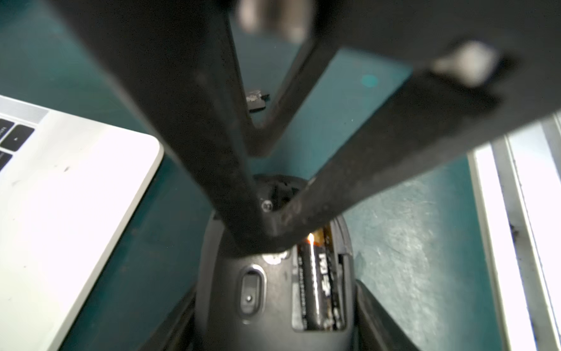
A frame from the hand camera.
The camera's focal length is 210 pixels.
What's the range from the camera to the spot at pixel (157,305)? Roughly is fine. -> 4 in
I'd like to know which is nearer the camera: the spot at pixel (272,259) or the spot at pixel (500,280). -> the spot at pixel (272,259)
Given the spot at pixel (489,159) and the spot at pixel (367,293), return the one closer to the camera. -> the spot at pixel (367,293)
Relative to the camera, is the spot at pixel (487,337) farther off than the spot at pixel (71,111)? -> no
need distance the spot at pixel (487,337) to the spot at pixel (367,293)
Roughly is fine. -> 2 in
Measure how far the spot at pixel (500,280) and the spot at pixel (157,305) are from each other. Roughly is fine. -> 6 in
